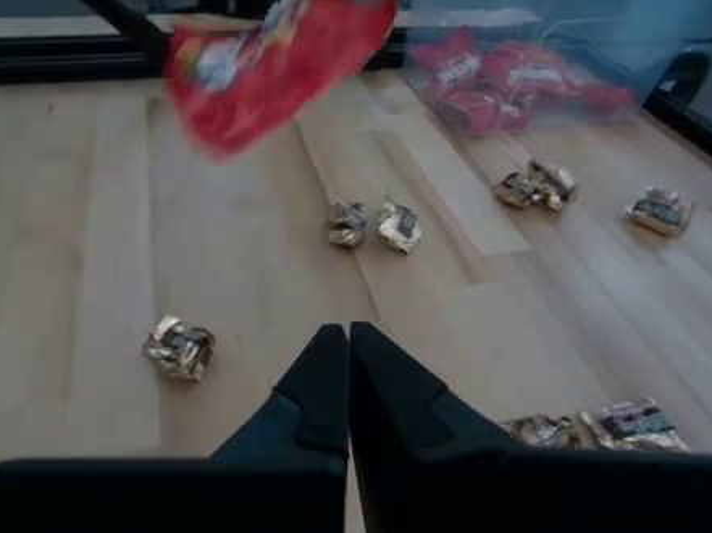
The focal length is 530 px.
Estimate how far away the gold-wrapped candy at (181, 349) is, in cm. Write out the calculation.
True size ≈ 3.7 cm
Edges: (149, 337), (209, 361)
Size in the image = √((209 − 149)² + (361 − 337)²) = 65 px
Depth = focal length × true size ÷ size in the image = 530 × 3.7 ÷ 65 = 30.2 cm
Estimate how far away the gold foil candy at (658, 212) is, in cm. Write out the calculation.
True size ≈ 3.3 cm
Edges: (651, 228), (668, 191)
Size in the image = √((668 − 651)² + (228 − 191)²) = 41 px
Depth = focal length × true size ÷ size in the image = 530 × 3.3 ÷ 41 = 42.7 cm
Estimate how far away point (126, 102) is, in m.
0.511
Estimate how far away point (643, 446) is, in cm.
26.3
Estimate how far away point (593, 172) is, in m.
0.467
